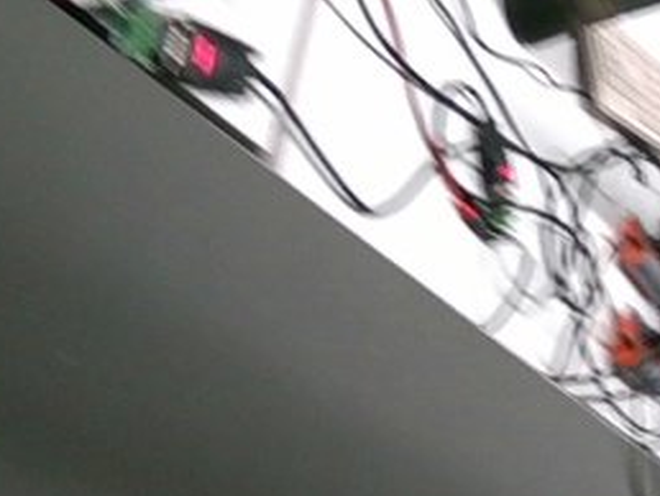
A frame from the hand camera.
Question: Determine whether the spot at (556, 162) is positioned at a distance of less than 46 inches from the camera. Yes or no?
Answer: yes

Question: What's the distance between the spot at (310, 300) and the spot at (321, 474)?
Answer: 3.9 inches

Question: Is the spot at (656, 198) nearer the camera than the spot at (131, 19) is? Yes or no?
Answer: no

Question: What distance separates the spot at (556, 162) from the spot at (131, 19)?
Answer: 19.4 inches

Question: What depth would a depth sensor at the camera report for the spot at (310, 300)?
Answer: 23.3 inches

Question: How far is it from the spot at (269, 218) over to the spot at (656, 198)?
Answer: 25.6 inches

